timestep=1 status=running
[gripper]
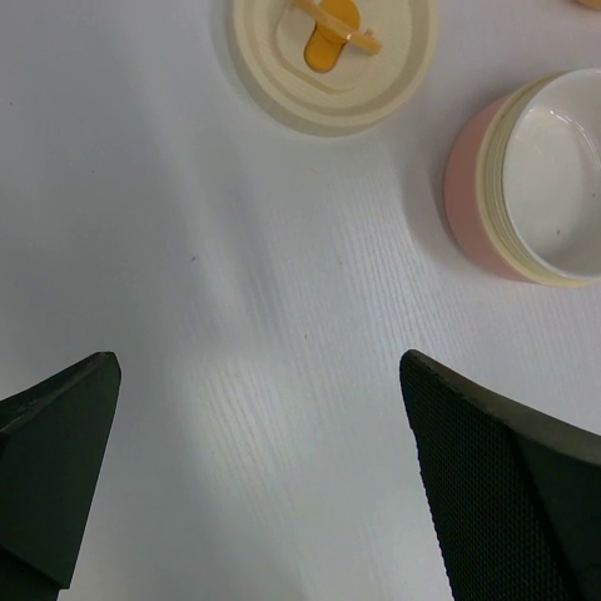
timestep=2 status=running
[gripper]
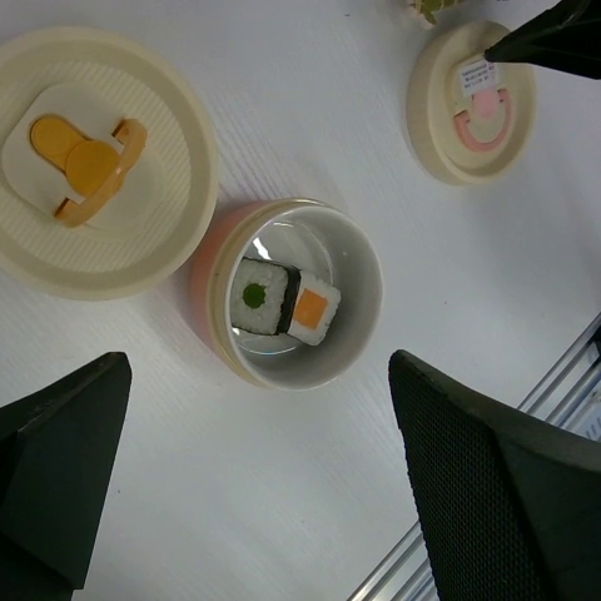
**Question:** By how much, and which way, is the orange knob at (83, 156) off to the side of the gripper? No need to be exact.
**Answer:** 3 inches to the left

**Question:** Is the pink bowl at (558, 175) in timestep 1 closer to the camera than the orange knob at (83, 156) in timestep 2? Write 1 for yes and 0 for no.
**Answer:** 0

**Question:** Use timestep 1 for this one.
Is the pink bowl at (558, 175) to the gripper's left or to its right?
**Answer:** Right

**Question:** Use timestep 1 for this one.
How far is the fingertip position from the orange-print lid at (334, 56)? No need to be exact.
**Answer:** 7 inches

